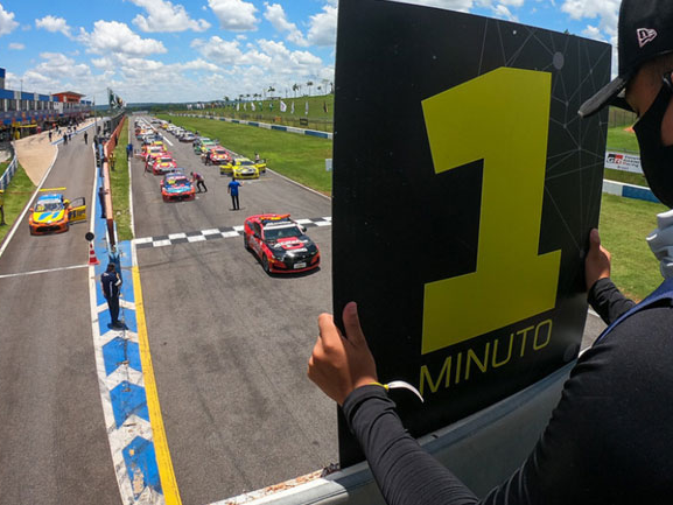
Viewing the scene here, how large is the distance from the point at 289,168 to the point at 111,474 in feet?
98.4

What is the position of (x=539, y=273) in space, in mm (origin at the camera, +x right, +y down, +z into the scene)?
(895, 92, 2023)

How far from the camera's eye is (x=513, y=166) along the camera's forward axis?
5.90 feet

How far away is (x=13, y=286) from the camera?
1358 cm

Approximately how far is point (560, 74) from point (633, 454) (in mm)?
1591

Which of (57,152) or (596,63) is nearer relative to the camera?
(596,63)

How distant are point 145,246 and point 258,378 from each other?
1048 centimetres

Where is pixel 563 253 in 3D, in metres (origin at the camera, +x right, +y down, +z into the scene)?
(1.05, 0.01, 2.11)

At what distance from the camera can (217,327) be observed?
10495mm

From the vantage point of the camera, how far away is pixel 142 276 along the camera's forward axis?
13.9 metres

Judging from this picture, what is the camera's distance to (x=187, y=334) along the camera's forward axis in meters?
10.2

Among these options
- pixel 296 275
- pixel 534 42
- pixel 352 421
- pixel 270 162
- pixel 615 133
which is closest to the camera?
pixel 352 421

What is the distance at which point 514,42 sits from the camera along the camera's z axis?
1689mm

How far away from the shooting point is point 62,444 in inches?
268

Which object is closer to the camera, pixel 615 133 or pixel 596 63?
pixel 596 63

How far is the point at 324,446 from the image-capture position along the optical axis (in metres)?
6.56

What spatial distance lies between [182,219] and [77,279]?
738 centimetres

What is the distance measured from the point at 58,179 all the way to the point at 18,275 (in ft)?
67.6

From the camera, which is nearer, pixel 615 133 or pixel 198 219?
pixel 198 219

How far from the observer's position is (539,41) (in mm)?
1775

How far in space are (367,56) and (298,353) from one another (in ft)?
27.3

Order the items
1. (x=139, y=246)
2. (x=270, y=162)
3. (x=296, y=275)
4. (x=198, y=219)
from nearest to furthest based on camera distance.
(x=296, y=275)
(x=139, y=246)
(x=198, y=219)
(x=270, y=162)

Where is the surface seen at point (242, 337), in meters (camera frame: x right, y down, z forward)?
(-2.01, 1.81, 9.99)
